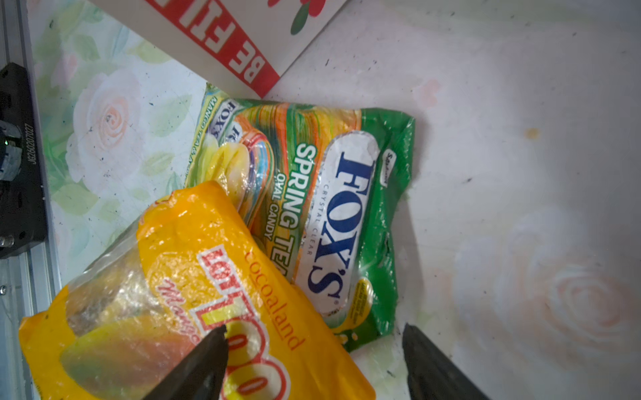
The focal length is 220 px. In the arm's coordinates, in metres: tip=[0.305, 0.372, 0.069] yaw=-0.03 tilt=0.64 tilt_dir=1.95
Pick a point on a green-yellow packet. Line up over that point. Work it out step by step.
Green-yellow packet: pixel (322, 193)
Spot straight below the gripper: (311, 340)
Offset right in the picture ≈ -0.001 m
Offset up in the picture ≈ 0.062 m
Picture right, in the arm's axes = (cos(yaw), sin(yaw)) = (cos(-0.03), sin(-0.03)) = (1.000, -0.030)
Picture up, in the arm's axes = (-sin(yaw), cos(yaw)) = (0.030, 1.000)
Move = offset right × picture right + offset up × picture up = -0.001 × (1.000, -0.030) + 0.062 × (0.030, 1.000) = (0.001, 0.062) m
Target = tip + move = (0.305, 0.372) + (0.001, 0.062) = (0.306, 0.434) m
Length of the move = √(0.001² + 0.062²) = 0.062 m
Lined up to begin with (within 0.02 m)? 0.062 ≥ 0.02, so no
